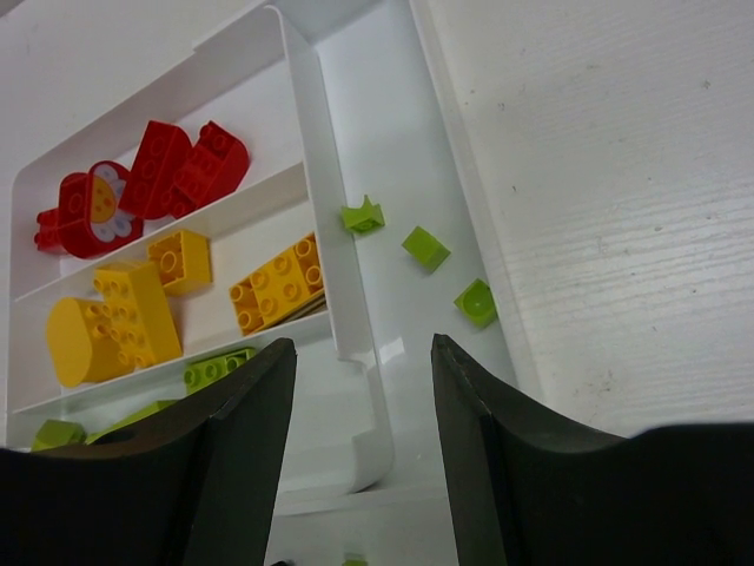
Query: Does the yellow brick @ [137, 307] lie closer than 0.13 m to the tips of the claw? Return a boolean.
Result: False
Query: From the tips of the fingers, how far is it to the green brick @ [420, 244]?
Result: 0.083 m
